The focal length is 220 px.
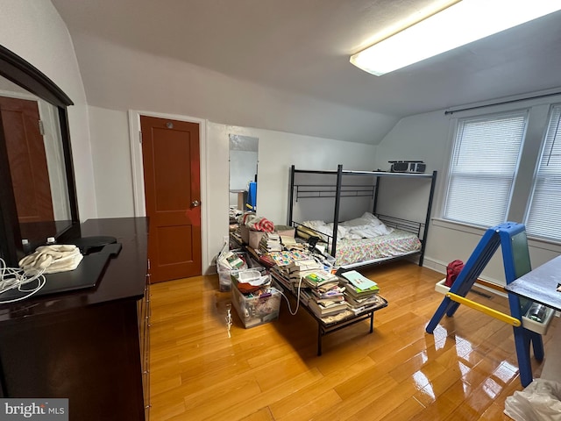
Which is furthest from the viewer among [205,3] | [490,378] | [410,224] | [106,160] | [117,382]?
[410,224]

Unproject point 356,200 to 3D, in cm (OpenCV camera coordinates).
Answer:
(139, -18, 411)

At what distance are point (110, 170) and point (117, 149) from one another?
233 millimetres

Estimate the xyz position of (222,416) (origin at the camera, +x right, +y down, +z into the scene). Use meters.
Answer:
(-0.33, 1.17, 1.28)

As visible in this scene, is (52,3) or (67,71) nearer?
(52,3)

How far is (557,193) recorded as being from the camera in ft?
7.75

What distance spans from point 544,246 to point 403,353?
2124 millimetres

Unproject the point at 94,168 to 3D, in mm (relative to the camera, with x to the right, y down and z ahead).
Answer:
(-1896, -424, 2285)

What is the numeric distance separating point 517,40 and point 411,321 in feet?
7.81

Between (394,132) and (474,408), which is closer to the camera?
(474,408)

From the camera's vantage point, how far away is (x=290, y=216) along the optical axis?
3445 mm

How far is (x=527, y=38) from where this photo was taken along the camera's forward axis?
1.54 metres

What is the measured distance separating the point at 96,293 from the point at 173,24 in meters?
1.69

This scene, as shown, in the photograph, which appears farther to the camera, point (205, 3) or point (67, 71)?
point (67, 71)

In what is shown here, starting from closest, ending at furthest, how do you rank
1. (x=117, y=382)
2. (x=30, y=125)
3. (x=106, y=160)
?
1. (x=117, y=382)
2. (x=30, y=125)
3. (x=106, y=160)

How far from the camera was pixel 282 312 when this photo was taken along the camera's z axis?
2246 millimetres

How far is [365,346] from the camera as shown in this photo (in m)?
1.87

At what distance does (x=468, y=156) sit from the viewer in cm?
300

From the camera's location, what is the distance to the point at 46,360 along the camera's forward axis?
748 millimetres

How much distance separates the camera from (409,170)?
10.8ft

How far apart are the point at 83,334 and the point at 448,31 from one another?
2.44m

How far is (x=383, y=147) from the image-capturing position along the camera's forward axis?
13.2 ft

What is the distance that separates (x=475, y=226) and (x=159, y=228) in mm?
3991
